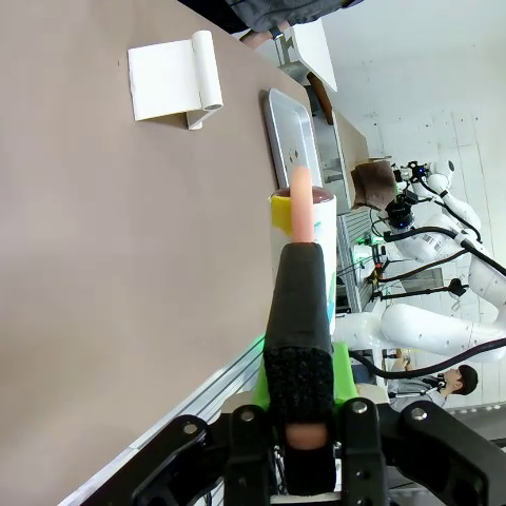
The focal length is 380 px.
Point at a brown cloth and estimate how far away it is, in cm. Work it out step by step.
Position in the image: (373, 178)
Opposite edges: (355, 186), (396, 184)
Apparent size = √((396 - 355)² + (186 - 184)²) = 41 px
Physical size ≈ 11.6 cm
Distance = focal length · physical size / apparent size = 380 · 11.6 / 41 = 107.5 cm
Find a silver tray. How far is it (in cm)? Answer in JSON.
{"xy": [287, 116], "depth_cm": 95.9}
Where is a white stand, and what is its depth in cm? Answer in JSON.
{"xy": [174, 79], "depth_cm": 41.9}
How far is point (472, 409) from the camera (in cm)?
402.9
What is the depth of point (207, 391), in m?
0.501
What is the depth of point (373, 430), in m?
0.099
